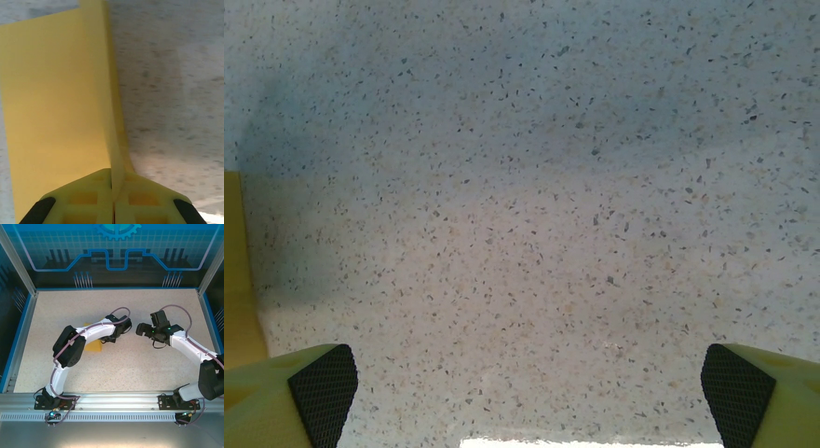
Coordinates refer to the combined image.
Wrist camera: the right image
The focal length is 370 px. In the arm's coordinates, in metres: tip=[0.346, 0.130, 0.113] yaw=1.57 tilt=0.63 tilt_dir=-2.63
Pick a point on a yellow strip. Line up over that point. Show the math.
Yellow strip: at (235, 270)
Going straight down, the gripper lands at: (595, 308)
Gap right in the image ≈ -0.271 m
Gap up in the image ≈ 0.018 m
Image right, in the arm's axes = (cos(yaw), sin(yaw)) = (cos(1.57), sin(1.57)) = (0.001, 1.000)
Image up, in the arm's axes = (-sin(yaw), cos(yaw)) = (-1.000, 0.001)
Move = gap right * image right + gap up * image up = -0.271 * (0.001, 1.000) + 0.018 * (-1.000, 0.001) = (-0.018, -0.271) m
Target = tip + move = (0.346, 0.130) + (-0.018, -0.271) = (0.328, -0.141) m
Length of the move = sqrt((-0.018)^2 + (-0.271)^2) = 0.272 m
Lined up before moving (within 0.02 m)? 0.272 >= 0.02, so no
